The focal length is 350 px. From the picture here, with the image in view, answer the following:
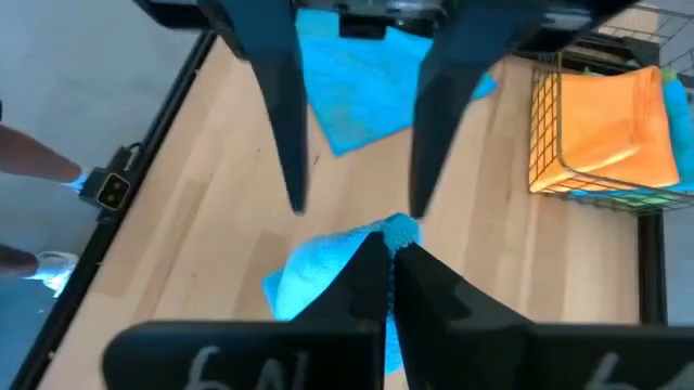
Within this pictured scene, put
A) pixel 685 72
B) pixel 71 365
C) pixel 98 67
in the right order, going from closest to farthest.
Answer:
pixel 71 365
pixel 685 72
pixel 98 67

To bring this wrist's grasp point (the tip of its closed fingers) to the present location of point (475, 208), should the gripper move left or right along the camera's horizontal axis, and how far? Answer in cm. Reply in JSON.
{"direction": "right", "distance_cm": 18.3}

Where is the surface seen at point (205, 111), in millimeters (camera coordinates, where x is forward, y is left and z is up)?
(552, 215, 130)

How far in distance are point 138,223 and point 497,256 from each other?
50.2cm

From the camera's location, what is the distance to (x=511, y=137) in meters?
0.55

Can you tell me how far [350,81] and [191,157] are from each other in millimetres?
275

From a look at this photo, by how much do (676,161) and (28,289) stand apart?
1744 mm

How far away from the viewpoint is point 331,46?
23.02 inches

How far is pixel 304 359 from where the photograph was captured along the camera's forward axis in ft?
0.11

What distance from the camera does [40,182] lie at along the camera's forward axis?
4.465 feet

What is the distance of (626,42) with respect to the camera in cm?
59.5

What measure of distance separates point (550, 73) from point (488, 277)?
375 millimetres

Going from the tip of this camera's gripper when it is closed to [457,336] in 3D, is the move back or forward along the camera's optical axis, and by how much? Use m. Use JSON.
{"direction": "back", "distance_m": 0.050}

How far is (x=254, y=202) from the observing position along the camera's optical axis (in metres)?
0.50

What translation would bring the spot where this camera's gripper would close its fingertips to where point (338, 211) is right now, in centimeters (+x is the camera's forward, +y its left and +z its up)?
(39.4, 1.5, -0.8)

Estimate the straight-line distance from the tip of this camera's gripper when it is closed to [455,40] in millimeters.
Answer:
75

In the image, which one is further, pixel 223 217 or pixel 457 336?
pixel 223 217

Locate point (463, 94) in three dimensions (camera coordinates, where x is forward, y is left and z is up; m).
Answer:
(0.124, -0.043, 0.035)

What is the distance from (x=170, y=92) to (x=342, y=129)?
0.28 meters

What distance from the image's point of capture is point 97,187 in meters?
0.44

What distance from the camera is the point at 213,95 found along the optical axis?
56.3cm

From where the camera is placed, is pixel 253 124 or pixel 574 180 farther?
pixel 253 124

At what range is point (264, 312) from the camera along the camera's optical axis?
17.85 inches

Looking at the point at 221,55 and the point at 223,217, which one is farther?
the point at 221,55

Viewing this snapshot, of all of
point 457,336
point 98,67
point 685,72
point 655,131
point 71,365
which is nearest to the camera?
point 71,365

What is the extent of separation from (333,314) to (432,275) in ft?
0.09

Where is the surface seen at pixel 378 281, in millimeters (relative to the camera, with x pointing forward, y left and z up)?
(73, -8, -18)
